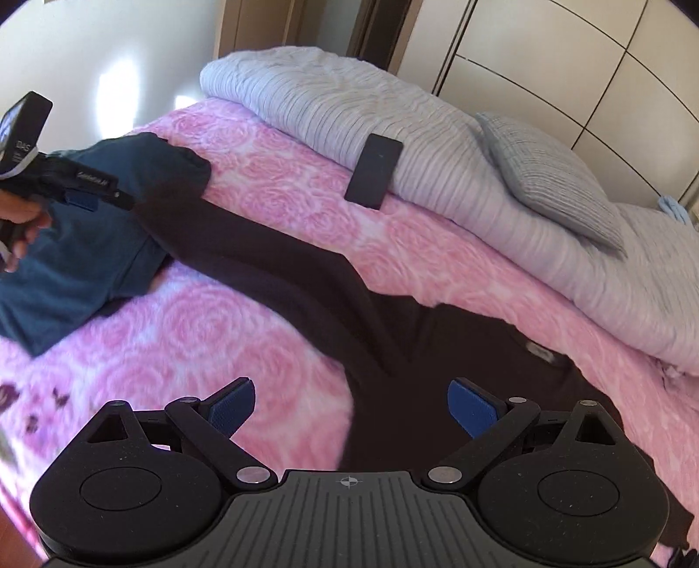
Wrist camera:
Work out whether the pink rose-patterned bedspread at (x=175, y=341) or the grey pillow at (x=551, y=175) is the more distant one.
The grey pillow
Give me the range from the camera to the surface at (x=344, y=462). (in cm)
Approximately 31.5 centimeters
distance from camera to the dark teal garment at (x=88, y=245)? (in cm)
Approximately 36.2 centimeters
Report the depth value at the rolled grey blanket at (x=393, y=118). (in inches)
Approximately 25.2 inches
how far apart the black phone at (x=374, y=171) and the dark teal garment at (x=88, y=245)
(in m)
Approximately 0.502 meters
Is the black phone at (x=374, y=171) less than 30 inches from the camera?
Yes
